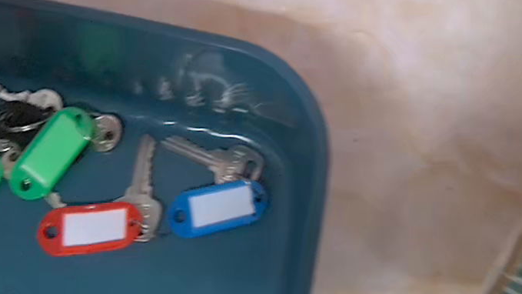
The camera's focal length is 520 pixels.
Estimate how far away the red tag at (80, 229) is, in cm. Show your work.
Real size ≈ 5.2 cm
Edges: (37, 233), (143, 224)
Size in pixels = sqrt((143 - 37)^2 + (233 - 224)^2) = 106 px
Distance = focal length * real size / size in pixels = 520 * 5.2 / 106 = 25.5 cm
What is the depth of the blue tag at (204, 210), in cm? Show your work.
Real size ≈ 5.0 cm
Edges: (167, 219), (266, 197)
Size in pixels = sqrt((266 - 167)^2 + (219 - 197)^2) = 101 px
Distance = focal length * real size / size in pixels = 520 * 5.0 / 101 = 25.7 cm
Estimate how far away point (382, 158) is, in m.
0.279
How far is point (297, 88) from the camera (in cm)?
21.4
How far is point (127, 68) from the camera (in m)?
0.250
